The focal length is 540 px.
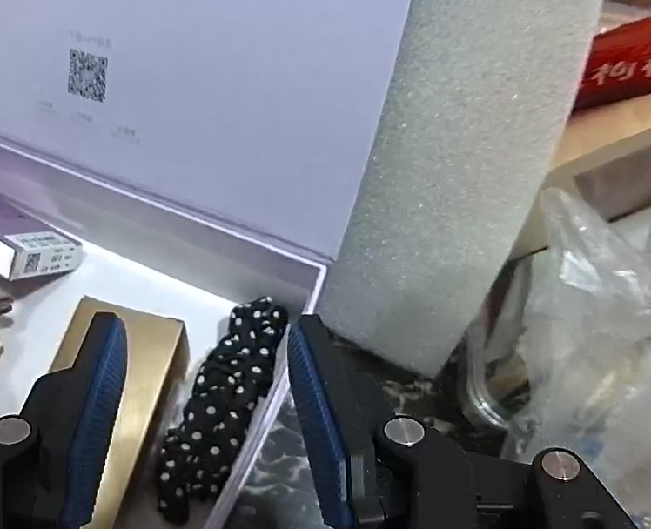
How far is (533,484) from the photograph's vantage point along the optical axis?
7.8 centimetres

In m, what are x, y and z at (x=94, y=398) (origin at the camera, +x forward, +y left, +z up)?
(0.088, 0.040, -0.025)

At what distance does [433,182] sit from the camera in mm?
178

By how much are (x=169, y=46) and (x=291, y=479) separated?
0.177 m

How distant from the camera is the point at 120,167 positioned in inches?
7.90

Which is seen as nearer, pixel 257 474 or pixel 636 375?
pixel 636 375

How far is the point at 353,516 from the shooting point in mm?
75

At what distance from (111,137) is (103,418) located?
0.137 metres

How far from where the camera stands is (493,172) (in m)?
0.167

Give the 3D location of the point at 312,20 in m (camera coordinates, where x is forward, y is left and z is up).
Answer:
(0.157, 0.002, 0.076)

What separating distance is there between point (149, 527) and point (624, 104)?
246 millimetres

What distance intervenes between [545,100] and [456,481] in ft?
0.383

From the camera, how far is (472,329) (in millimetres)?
206

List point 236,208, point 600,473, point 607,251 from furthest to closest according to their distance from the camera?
point 236,208, point 600,473, point 607,251

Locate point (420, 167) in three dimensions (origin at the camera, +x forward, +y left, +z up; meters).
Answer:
(0.177, -0.033, 0.032)

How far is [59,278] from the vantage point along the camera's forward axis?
0.783 ft

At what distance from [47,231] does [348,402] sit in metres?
0.192

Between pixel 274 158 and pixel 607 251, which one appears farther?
pixel 274 158

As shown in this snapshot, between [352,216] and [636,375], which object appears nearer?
[636,375]

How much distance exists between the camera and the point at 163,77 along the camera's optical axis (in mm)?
177

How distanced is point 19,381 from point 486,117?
0.216 meters

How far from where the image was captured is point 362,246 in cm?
20.5

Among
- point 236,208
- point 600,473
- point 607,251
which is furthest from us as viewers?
point 236,208
